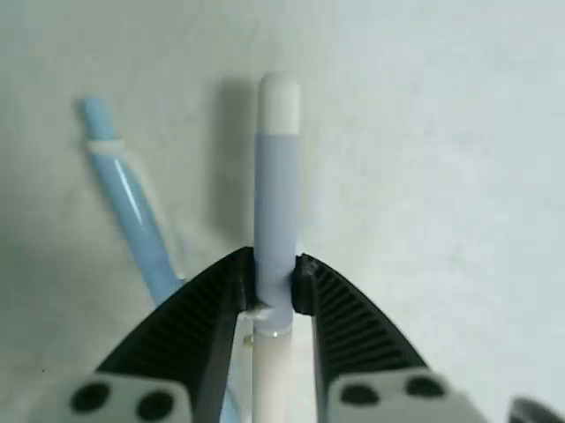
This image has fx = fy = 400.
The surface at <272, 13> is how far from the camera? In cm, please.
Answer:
11.9 cm.
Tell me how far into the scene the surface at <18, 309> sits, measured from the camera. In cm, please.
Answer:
14.1 cm.
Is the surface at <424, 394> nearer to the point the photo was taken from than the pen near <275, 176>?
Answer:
Yep.
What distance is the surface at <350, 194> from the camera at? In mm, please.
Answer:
136 mm.
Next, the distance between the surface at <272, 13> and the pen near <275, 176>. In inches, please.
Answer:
1.9 in.
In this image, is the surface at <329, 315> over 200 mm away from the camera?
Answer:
Nope.
